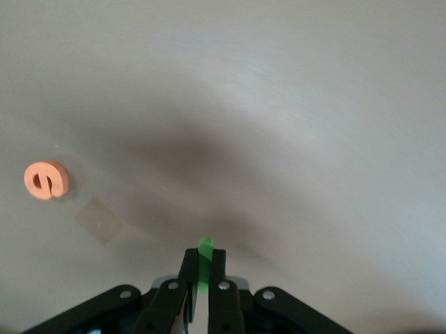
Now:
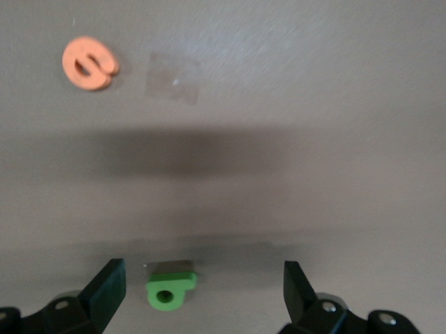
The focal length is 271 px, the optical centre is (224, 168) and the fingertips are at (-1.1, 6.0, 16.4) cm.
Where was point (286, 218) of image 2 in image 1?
out of view
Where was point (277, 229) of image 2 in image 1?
out of view
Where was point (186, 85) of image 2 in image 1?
[104, 231]
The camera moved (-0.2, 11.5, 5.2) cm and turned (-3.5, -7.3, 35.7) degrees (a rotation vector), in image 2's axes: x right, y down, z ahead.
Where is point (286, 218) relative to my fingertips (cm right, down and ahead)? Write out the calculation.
In image 1: out of view, so can't triangulate
Depth by eye: about 17.2 cm
Right of the camera = (x - centre x) * depth / focal length = (286 - 224) * 17.2 / 271 = 3.9 cm
Down from the camera = (y - centre y) * depth / focal length = (218 - 168) * 17.2 / 271 = 3.2 cm
Offset = (right, down, depth) - fingertips = (3.9, 3.2, 17.2) - (-1.1, 6.0, 16.4) = (5.0, -2.8, 0.8) cm
If I closed now, would that point be between the fingertips? no
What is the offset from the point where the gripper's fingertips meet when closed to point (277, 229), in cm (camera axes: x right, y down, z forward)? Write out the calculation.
In image 1: out of view, so can't triangulate
Depth by eye: about 17.4 cm
Right of the camera = (x - centre x) * depth / focal length = (277 - 224) * 17.4 / 271 = 3.4 cm
Down from the camera = (y - centre y) * depth / focal length = (229 - 168) * 17.4 / 271 = 3.9 cm
Offset = (right, down, depth) - fingertips = (3.4, 3.9, 17.4) - (-1.1, 6.0, 16.4) = (4.5, -2.1, 1.0) cm
If I closed now, would that point be between the fingertips? no
